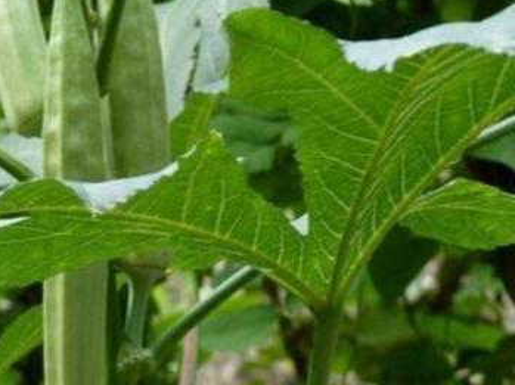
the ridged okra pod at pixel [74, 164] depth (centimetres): 83
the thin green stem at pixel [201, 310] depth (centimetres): 86
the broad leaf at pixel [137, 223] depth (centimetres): 78
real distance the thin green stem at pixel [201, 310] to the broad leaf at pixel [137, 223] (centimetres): 9
